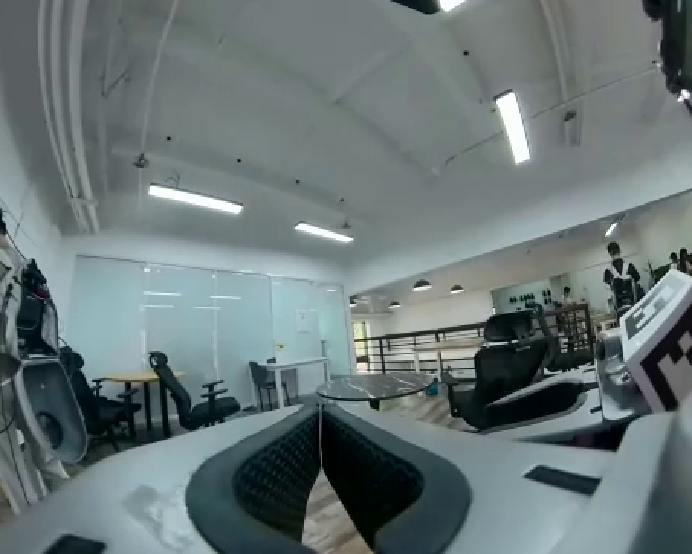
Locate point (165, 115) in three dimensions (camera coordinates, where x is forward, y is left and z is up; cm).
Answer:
(196.7, 208.0, 201.4)

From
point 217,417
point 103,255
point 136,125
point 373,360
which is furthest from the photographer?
point 373,360

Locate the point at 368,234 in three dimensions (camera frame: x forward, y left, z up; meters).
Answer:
(5.521, -0.554, 1.025)

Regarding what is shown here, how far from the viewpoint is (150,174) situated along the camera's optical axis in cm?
247.4

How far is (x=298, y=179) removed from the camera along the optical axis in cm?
373.1

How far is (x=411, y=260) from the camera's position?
4.711 meters

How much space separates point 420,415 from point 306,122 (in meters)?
3.907

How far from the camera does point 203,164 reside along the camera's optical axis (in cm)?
269.8

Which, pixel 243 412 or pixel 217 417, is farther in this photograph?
pixel 243 412

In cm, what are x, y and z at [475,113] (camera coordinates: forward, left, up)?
(262.2, -179.4, 220.3)

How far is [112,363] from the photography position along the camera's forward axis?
199.3 cm

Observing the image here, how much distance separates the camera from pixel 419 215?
4.642 metres

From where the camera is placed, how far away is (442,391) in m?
3.305

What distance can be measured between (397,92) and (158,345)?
459.8 cm

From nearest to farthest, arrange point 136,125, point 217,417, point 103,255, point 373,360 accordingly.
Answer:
1. point 217,417
2. point 136,125
3. point 103,255
4. point 373,360

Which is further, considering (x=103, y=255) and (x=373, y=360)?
(x=373, y=360)

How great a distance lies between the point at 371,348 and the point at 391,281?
1.714m

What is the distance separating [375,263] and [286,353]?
110.20 inches

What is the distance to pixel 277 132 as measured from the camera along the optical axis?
2.741 m

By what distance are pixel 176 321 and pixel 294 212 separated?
284.1cm

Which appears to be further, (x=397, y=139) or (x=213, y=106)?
(x=397, y=139)

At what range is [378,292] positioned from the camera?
19.364 ft

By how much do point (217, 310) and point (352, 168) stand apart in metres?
3.210
